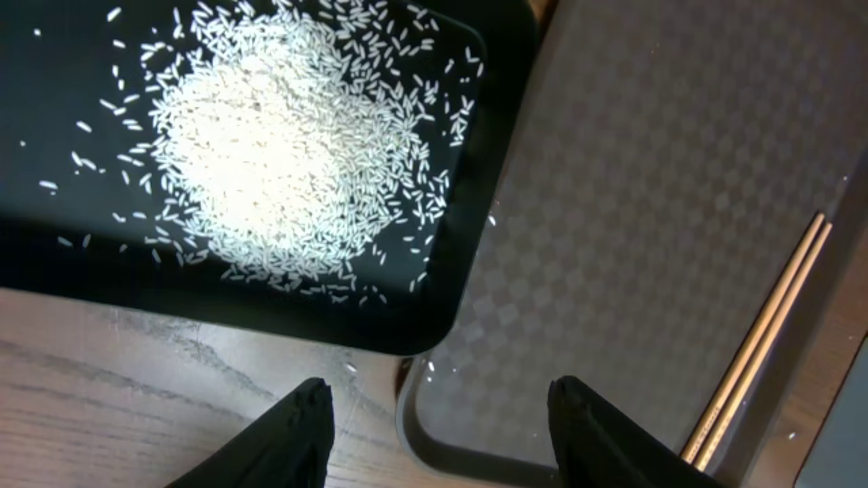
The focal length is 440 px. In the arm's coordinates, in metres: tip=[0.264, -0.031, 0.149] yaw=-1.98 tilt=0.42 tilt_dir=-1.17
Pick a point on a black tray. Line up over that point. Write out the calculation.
Black tray: at (52, 90)
Where the gripper would land: (352, 262)
Error right in the image: about -0.130 m
Error up in the image: about 0.084 m
Image right, in the arm's axes = (cos(yaw), sin(yaw)) = (cos(-1.98), sin(-1.98)) = (-0.398, -0.917)
Image up, in the arm's axes = (-sin(yaw), cos(yaw)) = (0.917, -0.398)
Move = error right * image right + error up * image up = -0.130 * (-0.398, -0.917) + 0.084 * (0.917, -0.398) = (0.129, 0.086) m
New position = tip + move = (0.264, -0.031) + (0.129, 0.086) = (0.393, 0.055) m
Distance to move = sqrt(0.129^2 + 0.086^2) = 0.155 m
Already lined up (within 0.02 m)? 0.155 >= 0.02, so no
